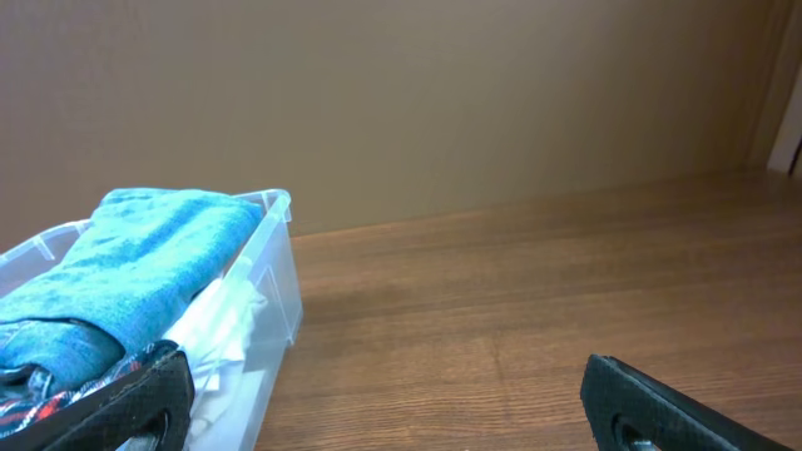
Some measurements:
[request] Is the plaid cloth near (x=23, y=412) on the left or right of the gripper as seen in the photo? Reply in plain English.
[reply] For alignment with the plaid cloth near (x=23, y=412), the direction of travel is left.
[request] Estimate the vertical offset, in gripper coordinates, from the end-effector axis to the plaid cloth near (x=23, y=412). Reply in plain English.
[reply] In the gripper's own frame, the vertical correction needed to align with the plaid cloth near (x=23, y=412) is 11.0 centimetres down.
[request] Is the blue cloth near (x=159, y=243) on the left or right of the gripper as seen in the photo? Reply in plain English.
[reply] For alignment with the blue cloth near (x=159, y=243), the direction of travel is left.
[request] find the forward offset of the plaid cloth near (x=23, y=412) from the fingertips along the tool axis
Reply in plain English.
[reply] Along where the gripper points, the separation between its tips and the plaid cloth near (x=23, y=412) is 8.1 centimetres.
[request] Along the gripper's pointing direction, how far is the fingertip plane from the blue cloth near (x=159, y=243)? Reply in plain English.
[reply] The fingertips would come level with the blue cloth near (x=159, y=243) after a forward move of 24.5 centimetres.
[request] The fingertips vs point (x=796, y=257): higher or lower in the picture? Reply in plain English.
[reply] The fingertips are lower in the picture.
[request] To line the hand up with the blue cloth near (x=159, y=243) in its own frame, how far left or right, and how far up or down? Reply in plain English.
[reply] To center the blue cloth near (x=159, y=243) on the tool axis, the gripper moves 21.2 centimetres left and 9.3 centimetres down.
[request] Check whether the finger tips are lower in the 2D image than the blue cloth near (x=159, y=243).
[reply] Yes.
